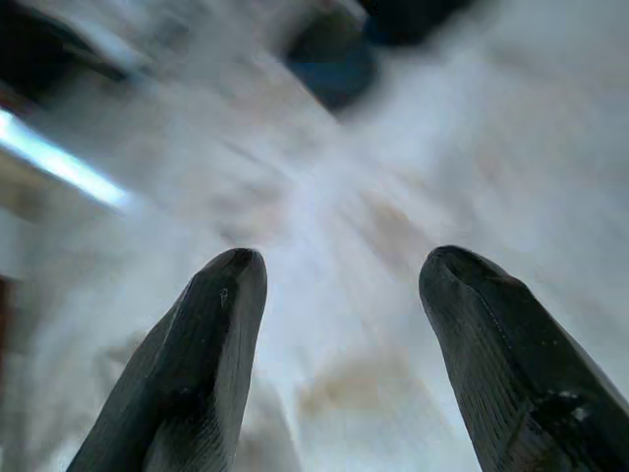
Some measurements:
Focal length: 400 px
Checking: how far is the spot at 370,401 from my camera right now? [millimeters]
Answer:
869 mm
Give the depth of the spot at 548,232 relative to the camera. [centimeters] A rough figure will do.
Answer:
87 cm
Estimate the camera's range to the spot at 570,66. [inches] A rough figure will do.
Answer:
40 in
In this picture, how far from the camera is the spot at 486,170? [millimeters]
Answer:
997 mm
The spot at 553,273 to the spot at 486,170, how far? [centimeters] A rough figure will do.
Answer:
30 cm
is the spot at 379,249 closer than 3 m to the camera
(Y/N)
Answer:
Y
